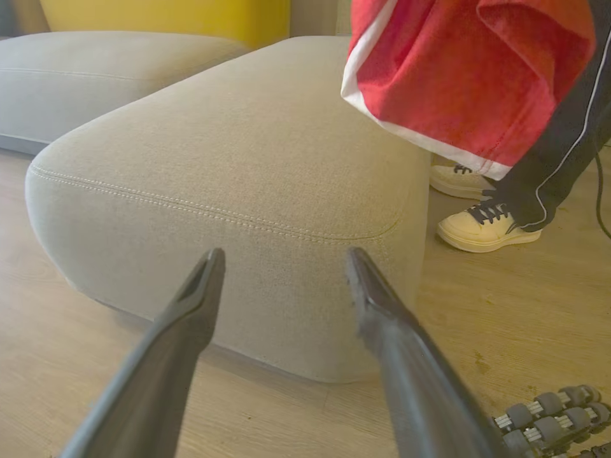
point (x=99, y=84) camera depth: 77.1 centimetres
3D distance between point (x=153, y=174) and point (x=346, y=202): 23.0 centimetres
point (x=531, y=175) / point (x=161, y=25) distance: 129.6 centimetres
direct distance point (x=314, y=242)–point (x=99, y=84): 81.0 centimetres
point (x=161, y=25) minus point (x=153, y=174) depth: 74.8 centimetres
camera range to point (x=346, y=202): 33.1 centimetres
